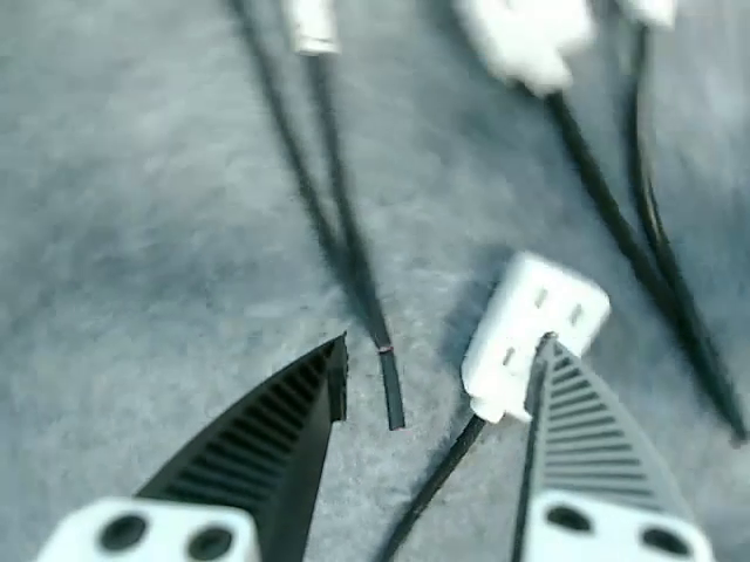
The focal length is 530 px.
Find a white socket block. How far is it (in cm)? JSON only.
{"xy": [540, 299], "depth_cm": 18.2}
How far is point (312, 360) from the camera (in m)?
0.13
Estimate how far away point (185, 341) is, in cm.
23.1
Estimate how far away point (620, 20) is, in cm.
17.1
